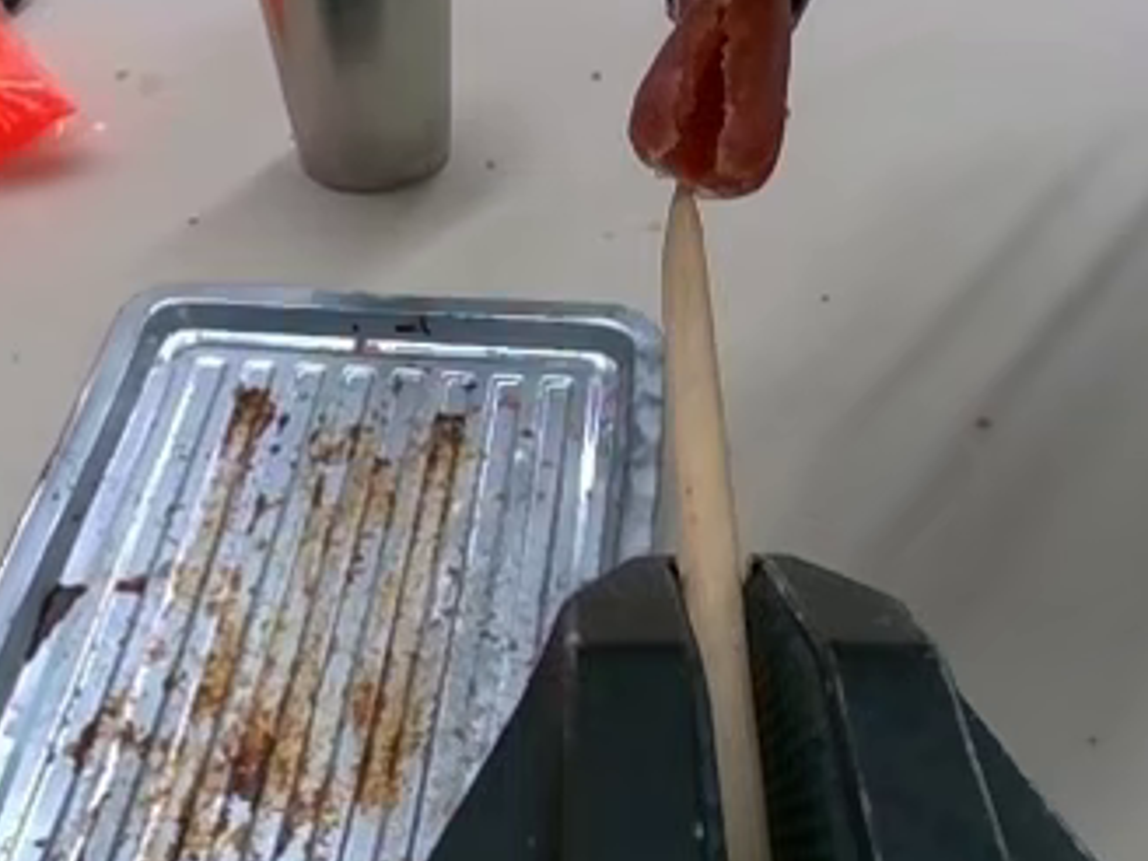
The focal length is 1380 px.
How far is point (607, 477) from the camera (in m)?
0.309
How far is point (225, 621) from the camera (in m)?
0.285
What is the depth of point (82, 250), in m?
0.377
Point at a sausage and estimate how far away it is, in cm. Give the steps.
Pixel: (708, 113)
Endpoints: (673, 4), (789, 42)
Apparent size = √((789 - 673)² + (42 - 4)²) = 122 px
Actual size ≈ 1.4 cm
Depth = focal length × actual size / apparent size = 1380 × 1.4 / 122 = 15.8 cm
